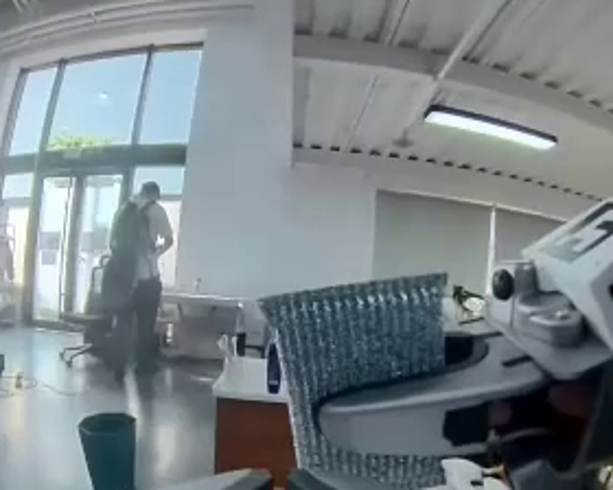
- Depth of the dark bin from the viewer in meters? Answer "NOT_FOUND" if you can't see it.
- 0.90 metres, roughly.
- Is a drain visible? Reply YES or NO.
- NO
